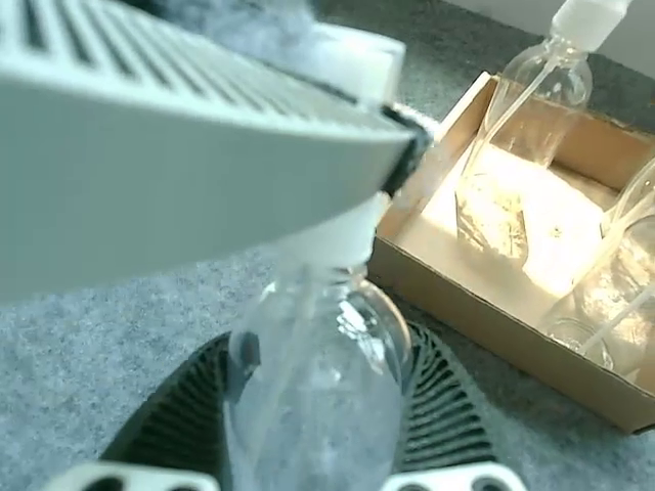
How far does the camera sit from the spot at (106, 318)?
Around 22.8 cm
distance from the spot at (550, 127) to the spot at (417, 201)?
Around 8.1 cm
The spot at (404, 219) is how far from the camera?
Around 26.5 cm
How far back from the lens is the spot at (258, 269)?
Around 24.8 cm
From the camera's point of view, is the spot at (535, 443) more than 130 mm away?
Yes
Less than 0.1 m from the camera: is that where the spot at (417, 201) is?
No
